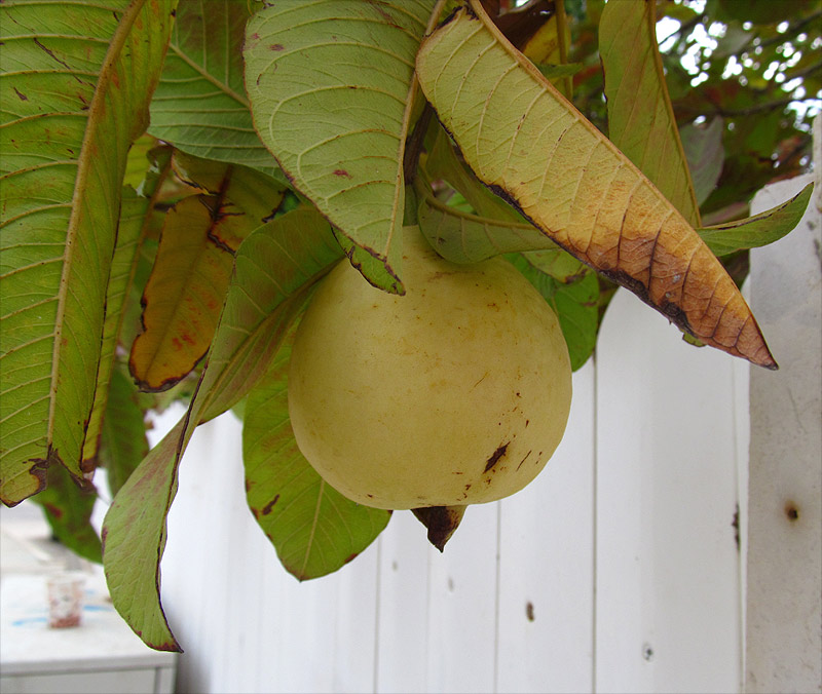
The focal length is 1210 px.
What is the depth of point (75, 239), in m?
0.295
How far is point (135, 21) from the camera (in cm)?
29.8
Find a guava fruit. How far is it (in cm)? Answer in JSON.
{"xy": [430, 383], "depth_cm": 28.6}
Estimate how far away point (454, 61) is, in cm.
26.9
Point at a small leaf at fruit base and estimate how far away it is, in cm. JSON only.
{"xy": [217, 390], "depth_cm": 30.3}
